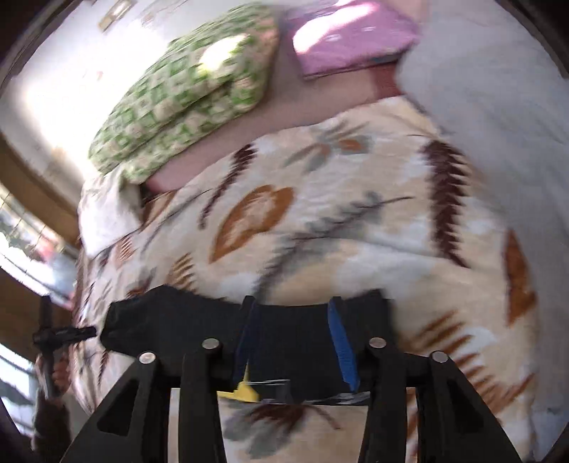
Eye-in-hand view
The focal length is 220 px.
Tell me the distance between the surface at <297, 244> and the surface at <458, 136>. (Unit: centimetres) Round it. Straight line: 27 centimetres.
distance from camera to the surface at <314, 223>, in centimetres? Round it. I'd say 28 centimetres.
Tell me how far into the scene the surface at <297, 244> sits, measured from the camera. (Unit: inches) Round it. Close to 11 inches.
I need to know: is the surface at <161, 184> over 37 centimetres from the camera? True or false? True
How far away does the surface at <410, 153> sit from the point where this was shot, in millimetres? Close to 263 millimetres.
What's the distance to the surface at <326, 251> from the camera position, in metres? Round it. 0.25 metres from the camera.
